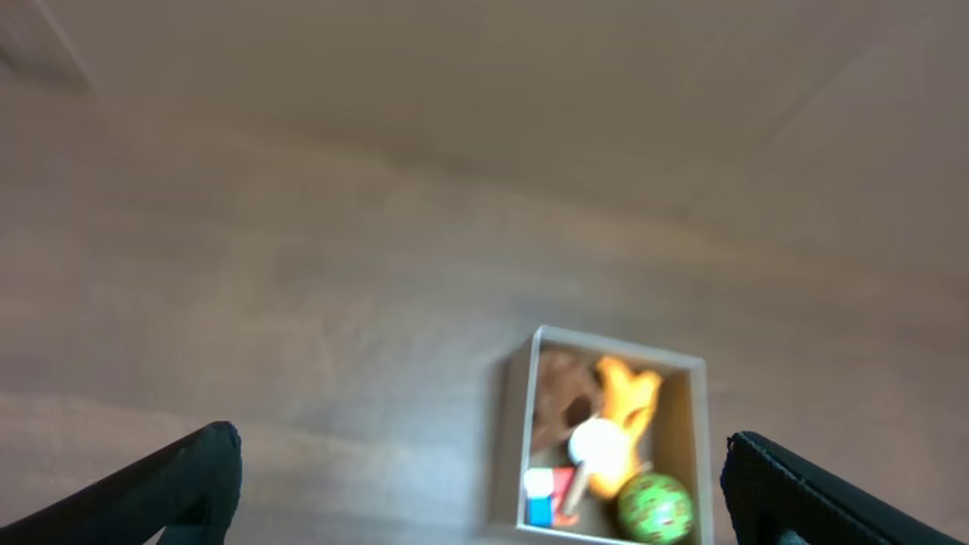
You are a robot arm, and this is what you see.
What distance along the pointing axis separates the jaws from the brown plush animal at (567,388)? (in mm) Answer in JSON.
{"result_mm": 309}
Q: in the end effector's frame, how should the end effector translate to align with the green ball? (in mm) Answer in JSON. Count right and down as positive.
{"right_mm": 160, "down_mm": 325}
How far does the arm still need to advance before the fingertips are even with the green ball? (in mm) Answer in JSON.
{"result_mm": 254}
Say whether the brown plush animal at (567,388) is left of the gripper. Answer in JSON.
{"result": false}
